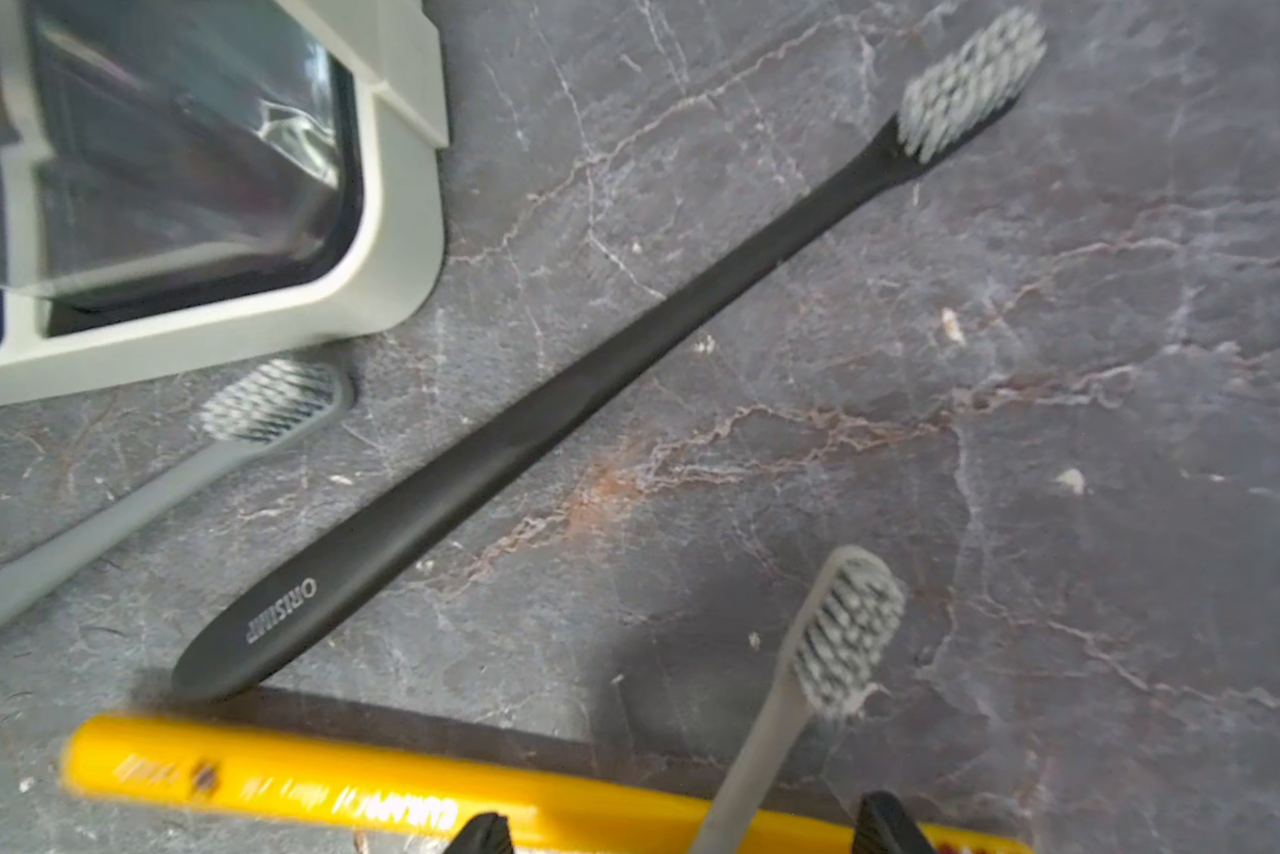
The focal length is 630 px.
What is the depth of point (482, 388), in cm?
12.2
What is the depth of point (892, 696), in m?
0.108
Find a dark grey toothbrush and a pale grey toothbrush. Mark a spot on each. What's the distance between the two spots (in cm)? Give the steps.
Dark grey toothbrush: pixel (967, 90), depth ~ 10.3 cm
Pale grey toothbrush: pixel (289, 396), depth ~ 11.3 cm
Gap across the image ~ 12.5 cm
Depth gap = 11.3 - 10.3 = 1.0 cm
Straight-line distance = sqrt(gap across the image**2 + depth gap**2) = sqrt(12.5**2 + 1.0**2) = 12.5 cm
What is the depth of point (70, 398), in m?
0.140
